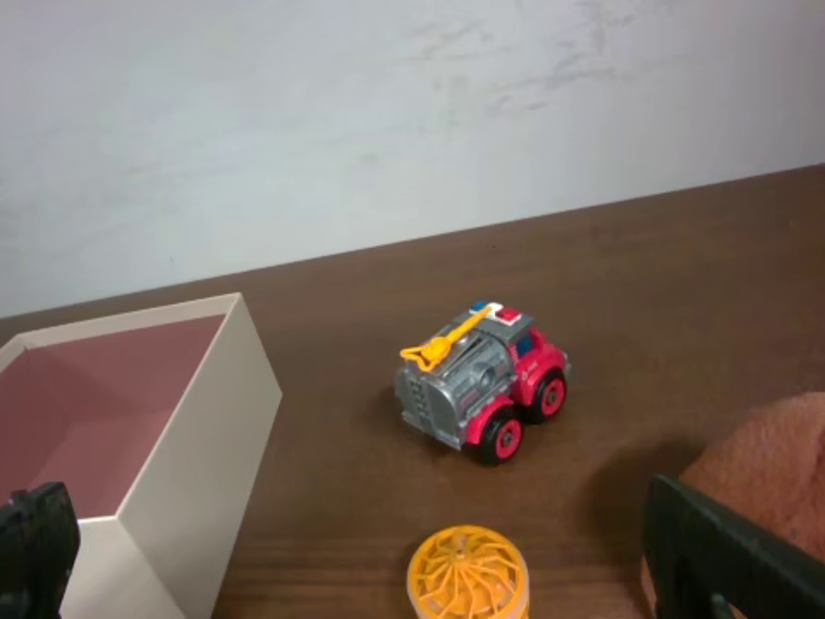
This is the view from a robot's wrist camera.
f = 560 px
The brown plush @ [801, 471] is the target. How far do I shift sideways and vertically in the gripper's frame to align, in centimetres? Right: 15.4 cm, then down: 5.7 cm
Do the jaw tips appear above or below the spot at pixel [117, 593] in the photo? Above
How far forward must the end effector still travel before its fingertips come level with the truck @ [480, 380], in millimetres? 182 mm
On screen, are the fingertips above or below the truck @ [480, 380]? Below
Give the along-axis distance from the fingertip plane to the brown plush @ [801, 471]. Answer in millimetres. 76 mm
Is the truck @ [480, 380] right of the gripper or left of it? Right
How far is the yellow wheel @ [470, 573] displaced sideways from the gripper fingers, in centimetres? Right: 5.4 cm
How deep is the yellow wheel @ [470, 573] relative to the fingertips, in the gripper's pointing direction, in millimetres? 98 mm
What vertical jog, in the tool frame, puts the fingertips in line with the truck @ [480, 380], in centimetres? Down: 8.7 cm
